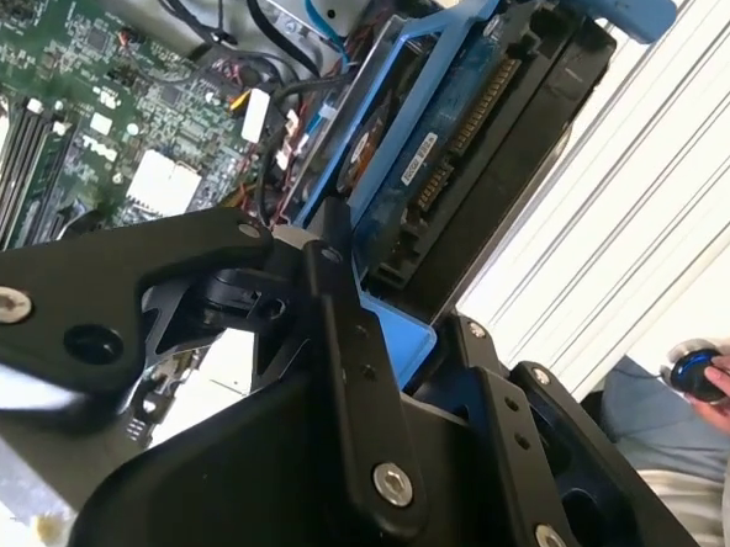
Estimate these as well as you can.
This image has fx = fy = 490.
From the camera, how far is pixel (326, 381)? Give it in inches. That's 3.0 inches.
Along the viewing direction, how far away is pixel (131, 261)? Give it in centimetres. Somewhere near 8.1 centimetres.
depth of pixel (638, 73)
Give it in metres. Pixel (638, 73) sits about 0.380 metres away.
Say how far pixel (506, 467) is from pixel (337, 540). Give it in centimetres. The distance is about 3.1 centimetres.
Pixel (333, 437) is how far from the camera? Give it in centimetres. Maybe 6.8 centimetres.
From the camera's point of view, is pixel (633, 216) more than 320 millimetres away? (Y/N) Y
